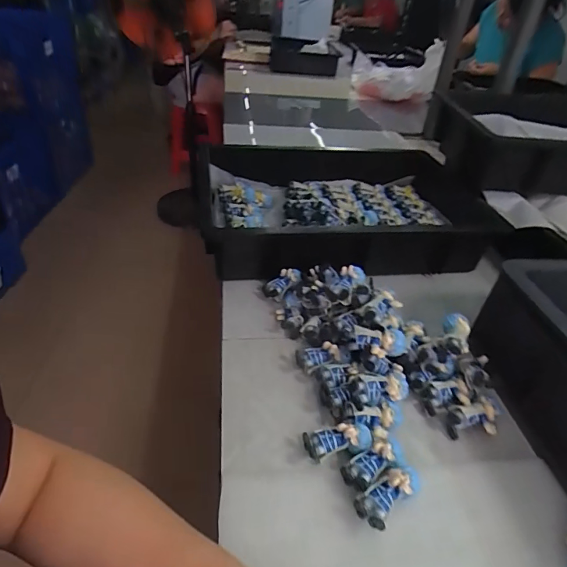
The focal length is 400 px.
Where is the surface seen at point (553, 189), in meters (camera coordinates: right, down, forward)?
(0.461, -0.161, 0.686)

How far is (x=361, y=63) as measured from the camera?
1947mm

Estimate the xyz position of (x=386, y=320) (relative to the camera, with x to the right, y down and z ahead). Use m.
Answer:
(0.119, 0.043, 0.461)

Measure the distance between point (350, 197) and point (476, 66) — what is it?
72.40 inches

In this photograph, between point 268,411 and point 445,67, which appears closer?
point 268,411

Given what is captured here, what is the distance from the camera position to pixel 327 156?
0.781 meters

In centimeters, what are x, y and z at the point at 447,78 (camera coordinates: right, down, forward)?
(46.5, -57.9, 113.5)

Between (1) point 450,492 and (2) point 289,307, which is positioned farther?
(2) point 289,307

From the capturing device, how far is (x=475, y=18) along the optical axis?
2266mm

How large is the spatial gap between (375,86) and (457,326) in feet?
4.826

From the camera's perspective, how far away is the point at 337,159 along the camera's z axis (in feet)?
2.609

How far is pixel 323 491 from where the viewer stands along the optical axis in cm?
34.8

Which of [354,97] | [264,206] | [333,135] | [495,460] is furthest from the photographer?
[354,97]

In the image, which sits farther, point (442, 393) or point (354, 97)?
point (354, 97)

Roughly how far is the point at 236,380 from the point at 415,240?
0.320m

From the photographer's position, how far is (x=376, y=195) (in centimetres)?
78.7

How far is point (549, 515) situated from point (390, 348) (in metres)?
0.194

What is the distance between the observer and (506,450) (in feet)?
1.304

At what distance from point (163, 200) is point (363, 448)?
215.1cm

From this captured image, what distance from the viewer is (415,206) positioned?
2.515ft

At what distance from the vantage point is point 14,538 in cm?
29.4

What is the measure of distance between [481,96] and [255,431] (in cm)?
91.0

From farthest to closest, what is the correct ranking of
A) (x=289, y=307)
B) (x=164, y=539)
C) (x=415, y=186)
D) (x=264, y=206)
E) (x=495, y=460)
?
(x=415, y=186) > (x=264, y=206) > (x=289, y=307) > (x=495, y=460) > (x=164, y=539)
